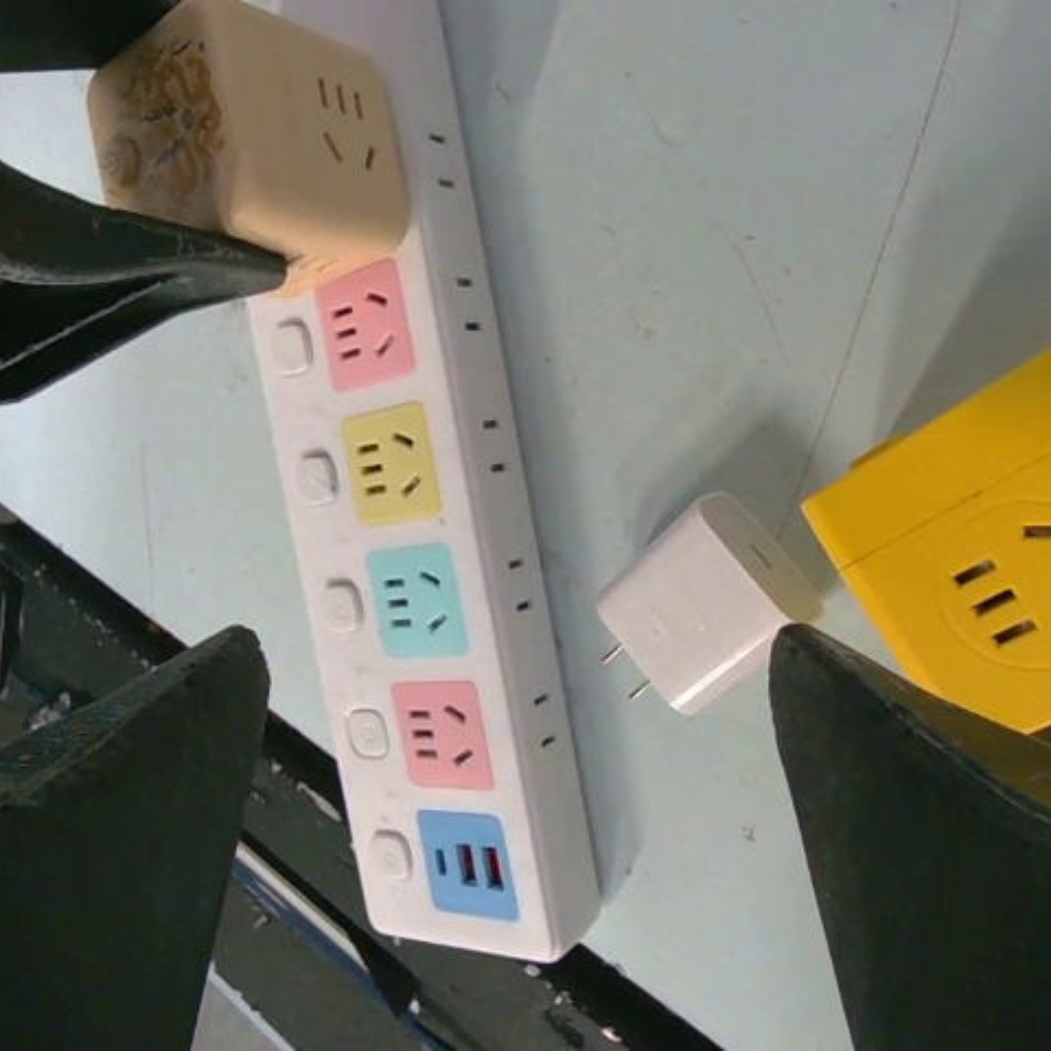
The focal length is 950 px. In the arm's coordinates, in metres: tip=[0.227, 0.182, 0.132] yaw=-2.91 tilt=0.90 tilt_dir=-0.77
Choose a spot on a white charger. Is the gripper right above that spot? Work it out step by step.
White charger: pixel (699, 603)
Spot straight below the gripper: (773, 534)
Error right in the picture ≈ -0.012 m
Error up in the picture ≈ -0.017 m
Picture right, in the arm's axes = (cos(yaw), sin(yaw)) = (cos(-2.91), sin(-2.91)) = (-0.973, -0.230)
Picture up, in the arm's axes = (-sin(yaw), cos(yaw)) = (0.230, -0.973)
Move = error right × picture right + error up × picture up = -0.012 × (-0.973, -0.230) + (-0.017) × (0.230, -0.973) = (0.008, 0.019) m
New position = tip + move = (0.227, 0.182) + (0.008, 0.019) = (0.235, 0.201) m
Distance to move = √(0.008² + 0.019²) = 0.021 m
Lined up (within 0.02 m)? 0.021 ≥ 0.02, so no
